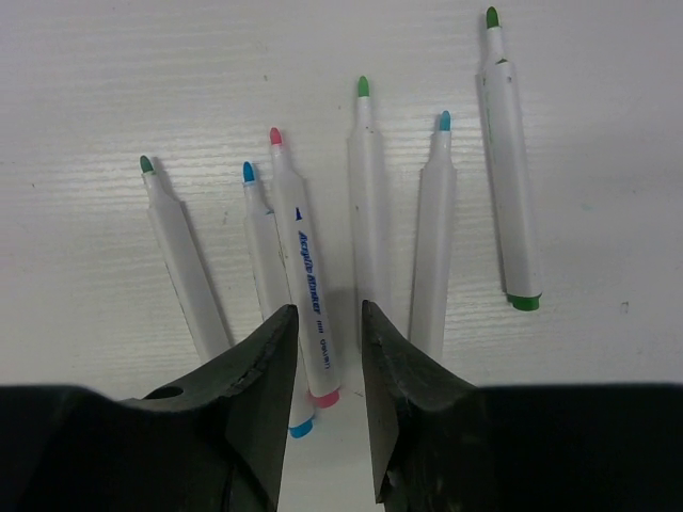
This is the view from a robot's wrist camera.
the pink cap near 328,400 camera range (cm):
17.2
the pen near 515,219 camera range (cm):
16.0
the pen near 515,219 left-right relation to gripper:
right
sideways move to the pink cap near 328,400 (cm):
left by 0.1
